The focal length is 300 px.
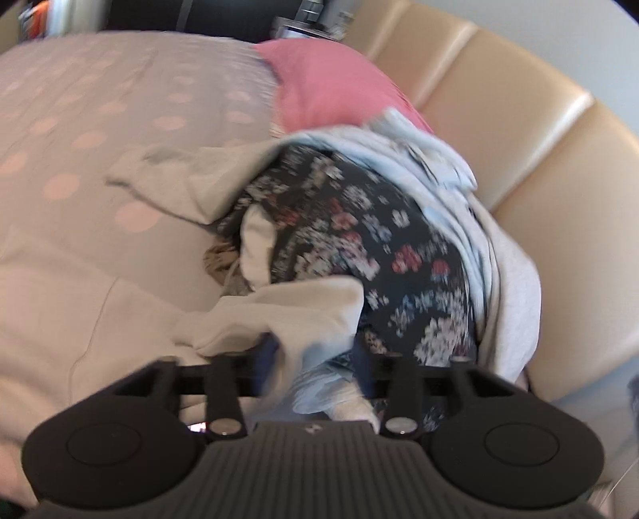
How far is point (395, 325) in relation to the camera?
10.59 inches

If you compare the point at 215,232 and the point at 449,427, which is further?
the point at 215,232

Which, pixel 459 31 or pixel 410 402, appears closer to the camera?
pixel 410 402

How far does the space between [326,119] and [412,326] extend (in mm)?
639

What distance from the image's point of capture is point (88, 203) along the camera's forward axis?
0.38 m

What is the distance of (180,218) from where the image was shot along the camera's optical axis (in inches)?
17.29

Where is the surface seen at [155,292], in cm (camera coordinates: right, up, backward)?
(-20.9, -3.1, -35.6)

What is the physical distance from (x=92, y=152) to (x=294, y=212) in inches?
18.12

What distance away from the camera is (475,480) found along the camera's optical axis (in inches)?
1.48

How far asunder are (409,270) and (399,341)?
0.228 ft

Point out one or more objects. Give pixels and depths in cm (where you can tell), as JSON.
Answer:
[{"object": "dark floral garment", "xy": [359, 239], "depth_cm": 28.5}, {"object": "pink pillow", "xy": [331, 83], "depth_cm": 75.4}, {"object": "padded beige headboard", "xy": [538, 139], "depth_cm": 51.7}, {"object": "cream garment", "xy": [288, 311]}]

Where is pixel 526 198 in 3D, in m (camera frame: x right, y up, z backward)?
(0.508, 0.168, -0.570)

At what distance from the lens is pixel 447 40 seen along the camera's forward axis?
28.42 inches

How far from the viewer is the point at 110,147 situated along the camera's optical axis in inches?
18.32

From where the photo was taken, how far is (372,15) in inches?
43.31

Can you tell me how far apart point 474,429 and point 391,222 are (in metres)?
0.26

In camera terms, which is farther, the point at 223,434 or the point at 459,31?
the point at 459,31

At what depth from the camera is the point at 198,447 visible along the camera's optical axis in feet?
0.16
